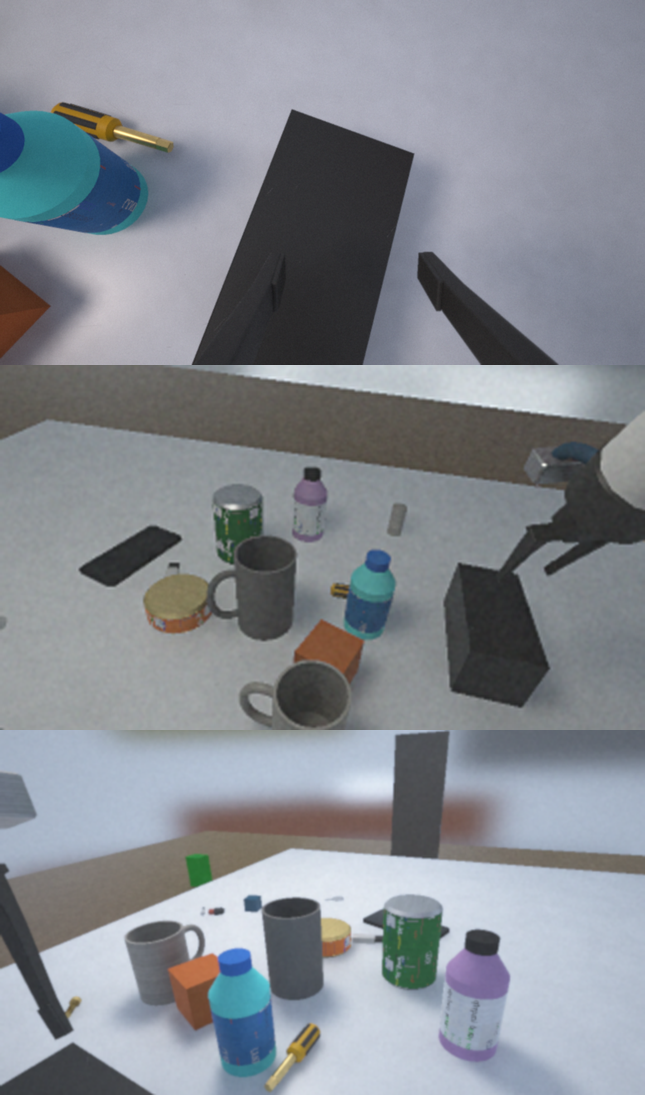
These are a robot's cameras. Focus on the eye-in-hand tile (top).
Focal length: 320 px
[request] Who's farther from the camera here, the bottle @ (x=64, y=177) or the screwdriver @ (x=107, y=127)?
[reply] the screwdriver
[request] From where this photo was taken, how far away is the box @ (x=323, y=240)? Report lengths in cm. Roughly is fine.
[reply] 18 centimetres
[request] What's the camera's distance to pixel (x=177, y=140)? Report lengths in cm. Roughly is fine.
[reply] 26 centimetres
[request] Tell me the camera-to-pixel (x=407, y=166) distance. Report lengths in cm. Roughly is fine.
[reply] 20 centimetres
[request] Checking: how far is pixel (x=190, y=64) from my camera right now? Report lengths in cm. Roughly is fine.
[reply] 28 centimetres
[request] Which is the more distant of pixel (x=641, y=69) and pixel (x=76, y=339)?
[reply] pixel (x=641, y=69)
